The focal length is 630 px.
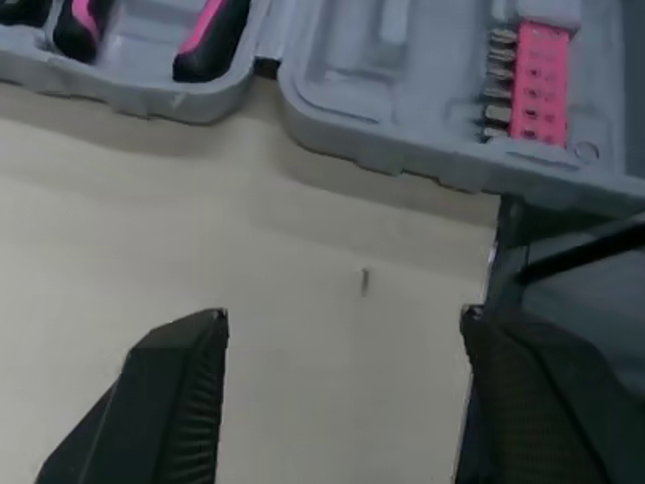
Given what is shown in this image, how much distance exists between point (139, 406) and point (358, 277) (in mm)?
108

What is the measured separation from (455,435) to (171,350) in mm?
98

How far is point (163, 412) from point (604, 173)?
0.476 feet

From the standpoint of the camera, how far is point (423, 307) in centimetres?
16.9

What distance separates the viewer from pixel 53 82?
0.179 metres

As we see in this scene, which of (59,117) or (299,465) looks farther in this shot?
(59,117)

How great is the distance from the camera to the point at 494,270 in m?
0.177

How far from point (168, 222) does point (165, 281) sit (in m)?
0.018

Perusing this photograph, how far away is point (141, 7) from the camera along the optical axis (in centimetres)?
19.9

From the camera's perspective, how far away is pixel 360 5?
20.0 cm

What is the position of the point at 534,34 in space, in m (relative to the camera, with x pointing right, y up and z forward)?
(0.065, 0.064, 0.199)

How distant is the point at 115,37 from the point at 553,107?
0.133 meters

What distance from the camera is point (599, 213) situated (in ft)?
0.592

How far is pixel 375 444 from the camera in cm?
15.3

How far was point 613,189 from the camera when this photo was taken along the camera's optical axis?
0.170 meters

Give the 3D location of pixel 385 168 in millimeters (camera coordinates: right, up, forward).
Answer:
(18, 21, 183)

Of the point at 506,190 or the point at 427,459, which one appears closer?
the point at 427,459

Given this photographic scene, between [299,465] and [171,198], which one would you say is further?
[171,198]

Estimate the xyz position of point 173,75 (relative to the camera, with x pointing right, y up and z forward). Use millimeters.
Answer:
(-45, 49, 187)

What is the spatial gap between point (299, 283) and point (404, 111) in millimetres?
59

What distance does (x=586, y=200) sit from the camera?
175 millimetres
